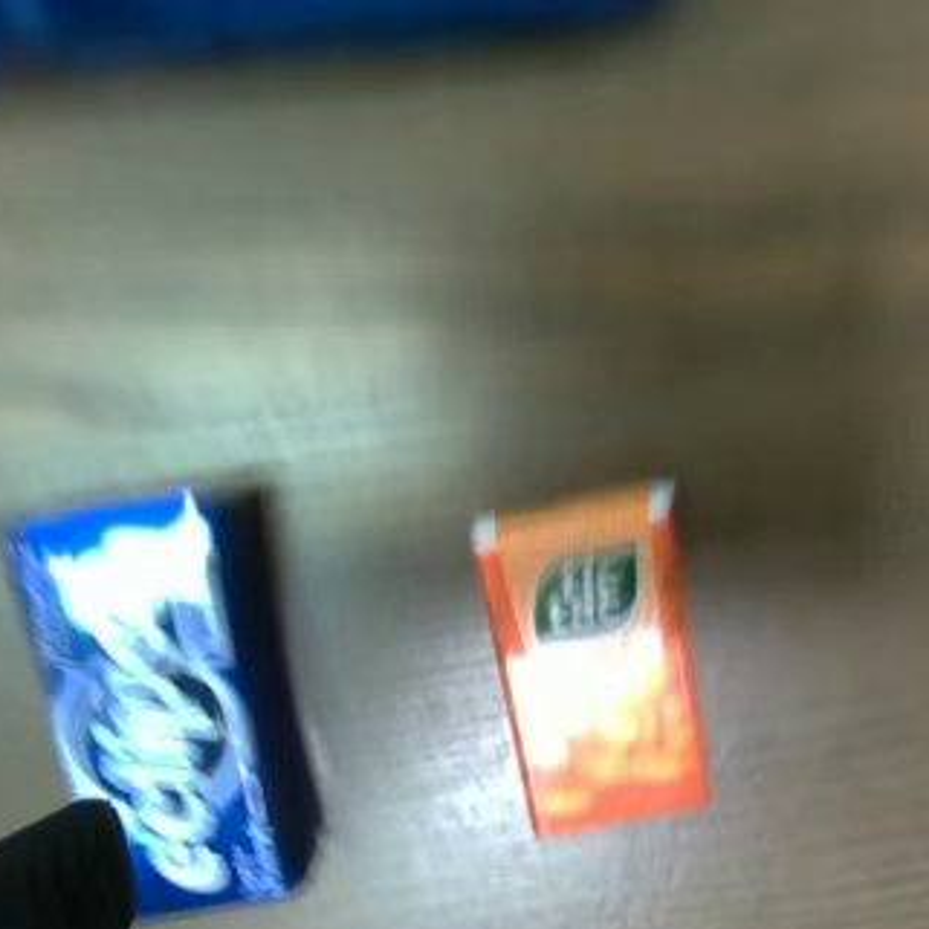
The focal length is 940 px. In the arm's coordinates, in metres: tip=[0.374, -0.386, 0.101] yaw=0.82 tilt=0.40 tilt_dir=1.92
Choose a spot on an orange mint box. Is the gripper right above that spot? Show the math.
Orange mint box: pixel (577, 560)
Going straight down, the gripper lands at: (506, 657)
Offset right in the picture ≈ 0.013 m
Offset up in the picture ≈ 0.019 m
Picture right, in the arm's axes = (cos(yaw), sin(yaw)) = (cos(0.82), sin(0.82)) = (0.682, 0.731)
Picture up, in the arm's axes = (-sin(yaw), cos(yaw)) = (-0.731, 0.682)
Move = offset right × picture right + offset up × picture up = 0.013 × (0.682, 0.731) + 0.019 × (-0.731, 0.682) = (-0.005, 0.022) m
New position = tip + move = (0.374, -0.386) + (-0.005, 0.022) = (0.369, -0.364) m
Distance to move = √((-0.005)² + 0.022²) = 0.023 m
Lined up (within 0.02 m)? 0.023 ≥ 0.02, so no
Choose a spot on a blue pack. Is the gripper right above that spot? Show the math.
Blue pack: pixel (140, 574)
Going straight down, the gripper lands at: (506, 657)
Offset right in the picture ≈ -0.069 m
Offset up in the picture ≈ 0.017 m
Picture right, in the arm's axes = (cos(yaw), sin(yaw)) = (cos(0.82), sin(0.82)) = (0.682, 0.731)
Picture up, in the arm's axes = (-sin(yaw), cos(yaw)) = (-0.731, 0.682)
Move = offset right × picture right + offset up × picture up = -0.069 × (0.682, 0.731) + 0.017 × (-0.731, 0.682) = (-0.059, -0.039) m
New position = tip + move = (0.374, -0.386) + (-0.059, -0.039) = (0.315, -0.425) m
Distance to move = √((-0.059)² + (-0.039)²) = 0.071 m
Lined up (within 0.02 m)? 0.071 ≥ 0.02, so no
